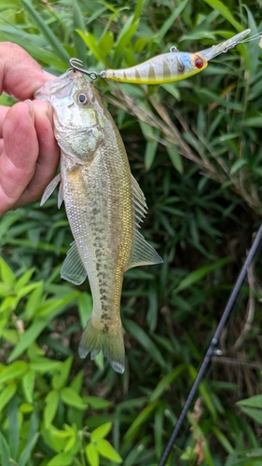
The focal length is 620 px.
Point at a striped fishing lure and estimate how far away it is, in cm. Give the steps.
Pixel: (168, 64)
Edge pixels: (73, 68), (259, 36)
Apparent span = sqrt((259 - 73)**2 + (68 - 36)**2) = 189 px
Actual span ~ 11.0 cm
Distance from the camera = focal length * actual span / apparent span = 620 * 11.0 / 189 = 36.1 cm
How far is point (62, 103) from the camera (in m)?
0.419
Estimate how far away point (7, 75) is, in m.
0.466
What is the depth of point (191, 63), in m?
0.351
